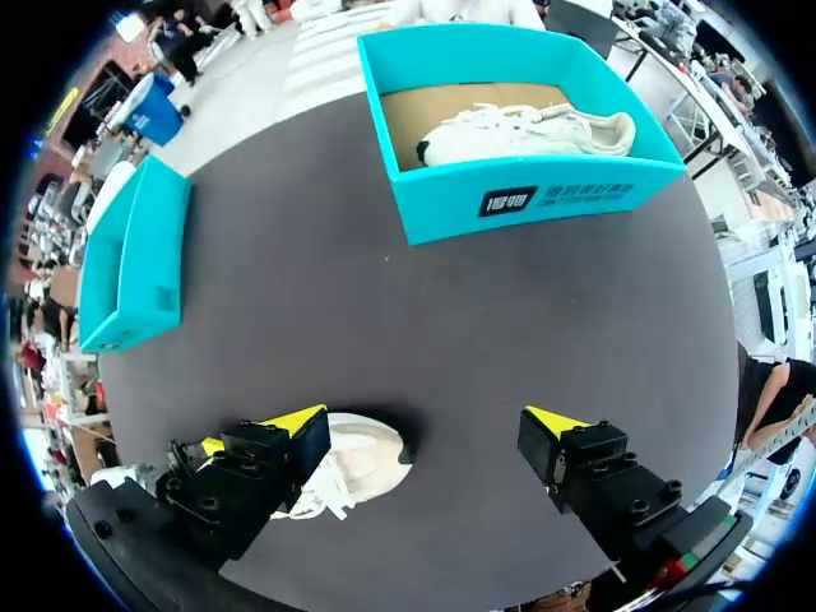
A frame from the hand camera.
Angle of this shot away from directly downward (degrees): 9
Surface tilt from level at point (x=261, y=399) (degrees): 0
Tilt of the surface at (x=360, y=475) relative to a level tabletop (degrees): 19
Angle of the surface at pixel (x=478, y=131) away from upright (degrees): 65
